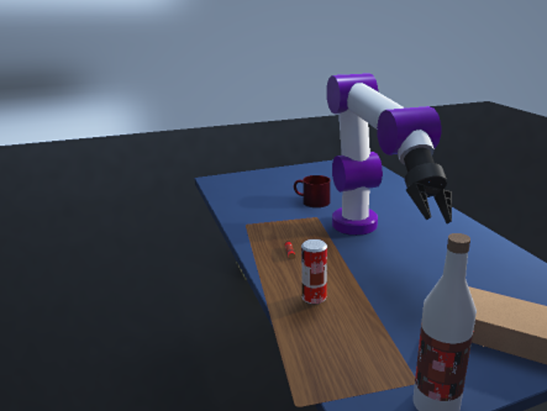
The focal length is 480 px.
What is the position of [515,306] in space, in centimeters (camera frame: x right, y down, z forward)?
(47.0, 19.6, 89.9)

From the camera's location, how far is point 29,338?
2190 millimetres

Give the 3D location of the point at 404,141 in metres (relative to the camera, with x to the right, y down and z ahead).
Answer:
(0.281, -0.138, 1.016)

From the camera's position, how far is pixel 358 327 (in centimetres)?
95.1

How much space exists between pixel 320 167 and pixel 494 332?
1.090m

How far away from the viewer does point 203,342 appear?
2103 millimetres

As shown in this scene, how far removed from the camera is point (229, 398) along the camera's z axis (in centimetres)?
180.4

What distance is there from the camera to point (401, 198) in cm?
155.1

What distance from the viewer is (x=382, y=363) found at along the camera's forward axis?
855 millimetres

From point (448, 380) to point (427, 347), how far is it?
0.061 meters

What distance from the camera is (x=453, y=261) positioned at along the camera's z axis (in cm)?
64.8

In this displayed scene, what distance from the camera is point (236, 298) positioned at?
2397 millimetres

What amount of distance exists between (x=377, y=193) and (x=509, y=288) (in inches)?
24.40

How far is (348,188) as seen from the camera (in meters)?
1.277

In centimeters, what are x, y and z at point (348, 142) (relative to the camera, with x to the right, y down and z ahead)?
(20.0, -16.7, 126.6)
